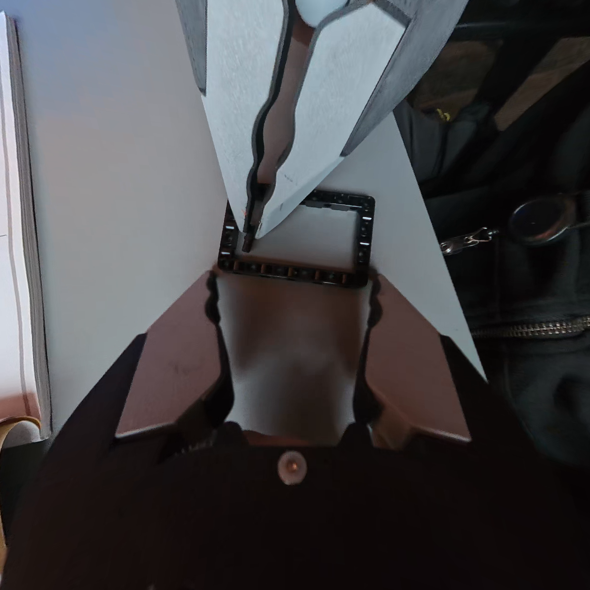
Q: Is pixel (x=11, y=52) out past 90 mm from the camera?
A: yes
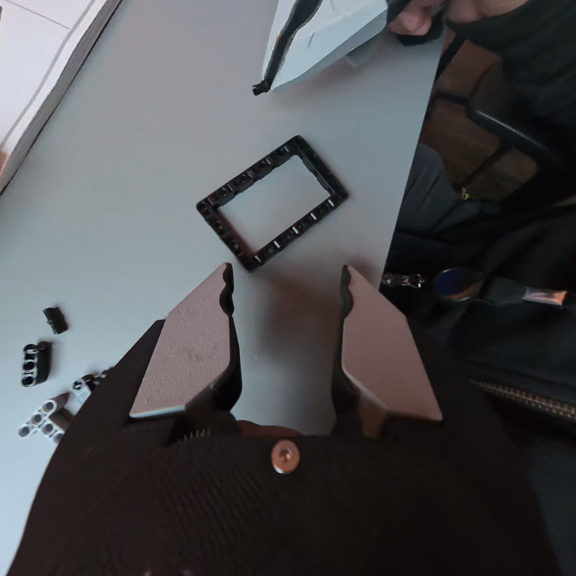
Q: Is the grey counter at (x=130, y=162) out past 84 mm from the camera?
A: yes
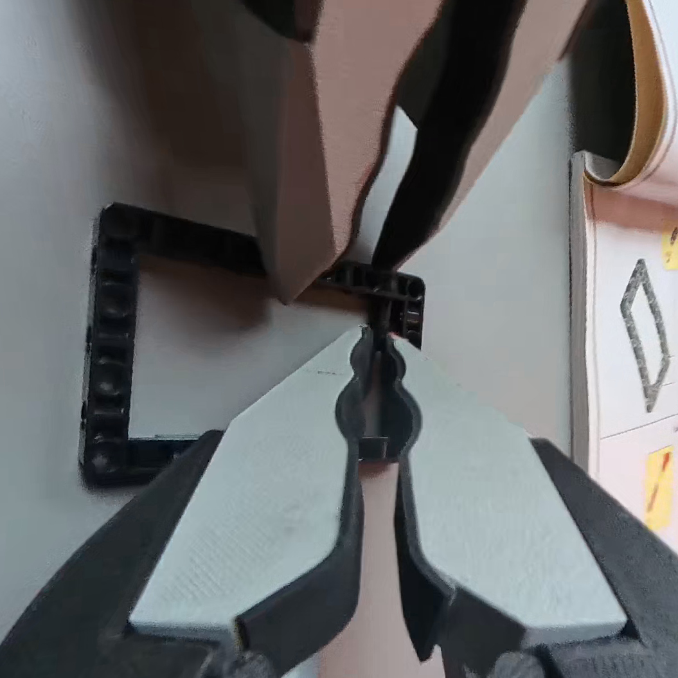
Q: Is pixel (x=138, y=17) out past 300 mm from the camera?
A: no
